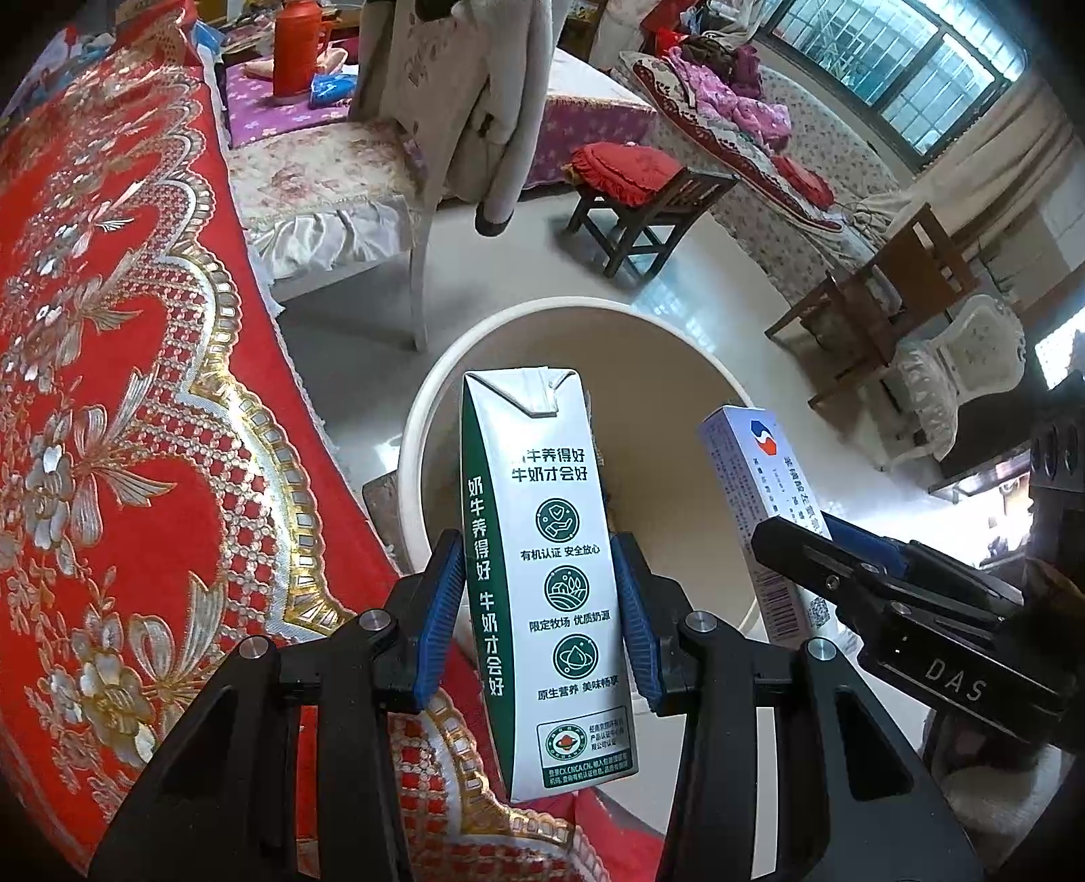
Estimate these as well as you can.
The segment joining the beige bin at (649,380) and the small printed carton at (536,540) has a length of 26.2 cm.
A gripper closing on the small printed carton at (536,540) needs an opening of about 3.6 cm.
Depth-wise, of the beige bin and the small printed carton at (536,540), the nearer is the small printed carton.
